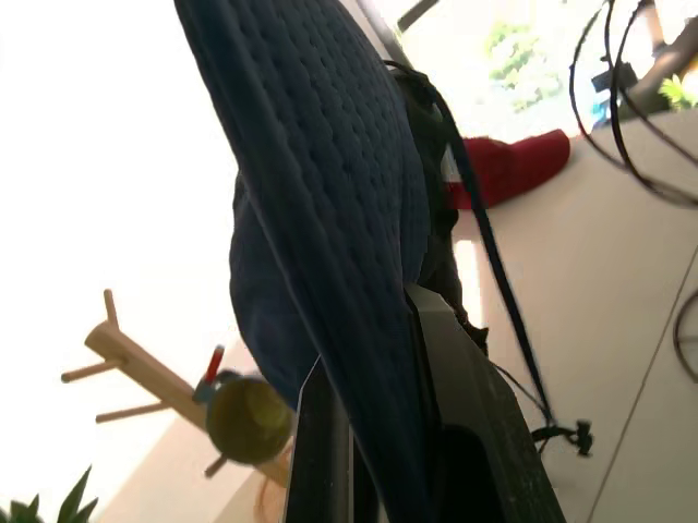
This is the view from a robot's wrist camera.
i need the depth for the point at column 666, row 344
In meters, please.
About 0.355 meters.
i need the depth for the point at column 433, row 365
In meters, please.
About 0.067 meters.
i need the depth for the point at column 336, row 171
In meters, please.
About 0.066 meters.
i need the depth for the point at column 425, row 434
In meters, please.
About 0.064 meters.
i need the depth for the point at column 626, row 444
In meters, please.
About 0.316 meters.
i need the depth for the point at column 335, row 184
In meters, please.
About 0.065 meters.
